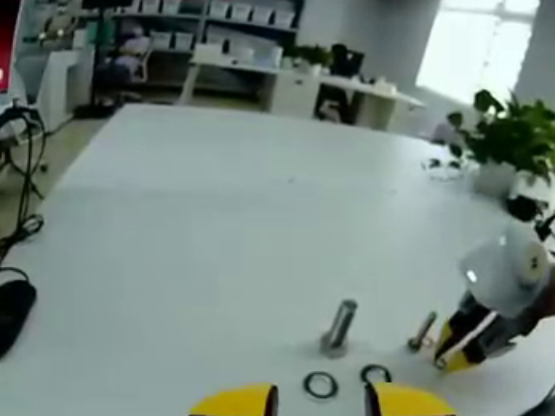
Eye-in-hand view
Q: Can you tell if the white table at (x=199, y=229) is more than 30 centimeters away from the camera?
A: Yep
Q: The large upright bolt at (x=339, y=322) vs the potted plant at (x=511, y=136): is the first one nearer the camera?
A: Yep
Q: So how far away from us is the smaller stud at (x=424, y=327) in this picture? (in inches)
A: 13.9 inches
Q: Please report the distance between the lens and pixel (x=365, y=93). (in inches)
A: 135.9 inches
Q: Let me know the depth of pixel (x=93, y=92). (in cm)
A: 321.9 centimeters
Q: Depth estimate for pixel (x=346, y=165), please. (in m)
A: 0.879 meters
